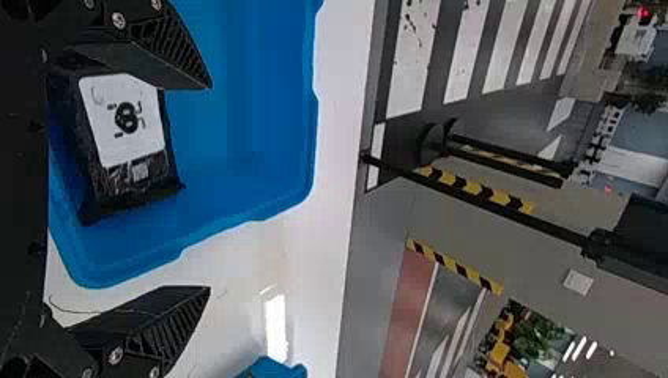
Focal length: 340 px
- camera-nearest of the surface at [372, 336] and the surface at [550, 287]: surface at [550, 287]
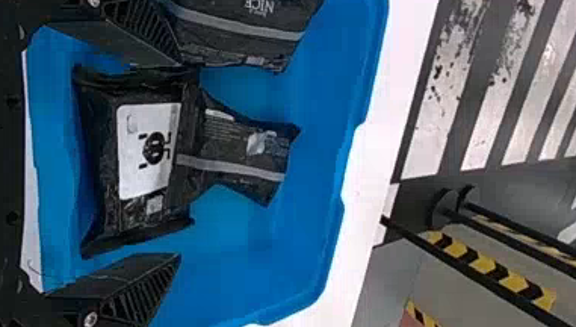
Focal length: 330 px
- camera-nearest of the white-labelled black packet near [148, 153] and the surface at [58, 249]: surface at [58, 249]
